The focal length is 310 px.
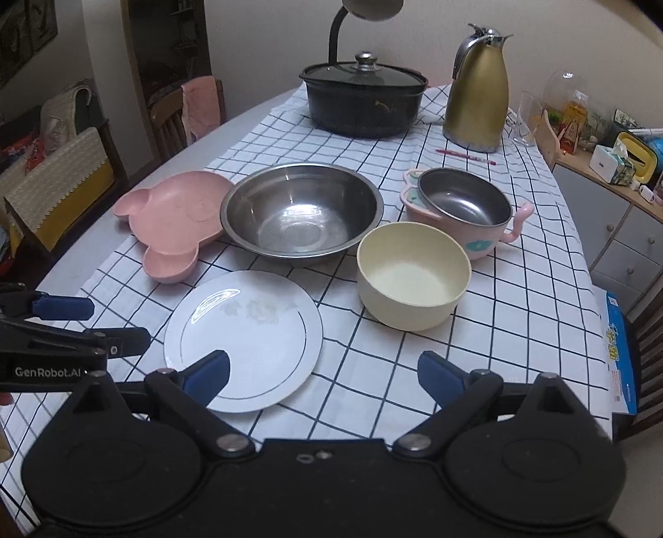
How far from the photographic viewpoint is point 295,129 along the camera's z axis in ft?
1.949

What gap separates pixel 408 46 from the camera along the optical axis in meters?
0.741

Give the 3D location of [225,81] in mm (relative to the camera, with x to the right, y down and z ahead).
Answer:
(-413, -828, 1035)

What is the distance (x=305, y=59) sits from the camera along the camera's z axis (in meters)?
0.882

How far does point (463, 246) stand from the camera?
312mm

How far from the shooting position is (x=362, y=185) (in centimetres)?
36.6

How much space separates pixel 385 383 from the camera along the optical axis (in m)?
0.255

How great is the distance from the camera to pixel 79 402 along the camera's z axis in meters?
0.060

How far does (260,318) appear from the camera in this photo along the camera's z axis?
0.970 feet

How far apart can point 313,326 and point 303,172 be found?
0.220 metres

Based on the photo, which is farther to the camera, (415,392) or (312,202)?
(312,202)

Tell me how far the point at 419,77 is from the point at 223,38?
862 mm

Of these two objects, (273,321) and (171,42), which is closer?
(273,321)

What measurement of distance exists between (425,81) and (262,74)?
0.731 metres

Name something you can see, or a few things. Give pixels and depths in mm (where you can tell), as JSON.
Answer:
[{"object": "black lidded pot", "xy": [362, 103], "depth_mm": 489}, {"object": "pink steel-lined mug-bowl", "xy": [460, 211]}, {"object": "gold jug", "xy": [476, 95], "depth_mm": 482}, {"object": "pink bear-shaped plate", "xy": [174, 215], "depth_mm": 404}, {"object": "steel bowl", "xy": [300, 211], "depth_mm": 403}, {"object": "blue box", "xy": [617, 352]}]

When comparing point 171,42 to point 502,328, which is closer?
point 502,328

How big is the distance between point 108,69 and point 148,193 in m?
1.771

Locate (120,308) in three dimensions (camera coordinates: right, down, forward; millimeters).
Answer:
(-238, 31, 302)
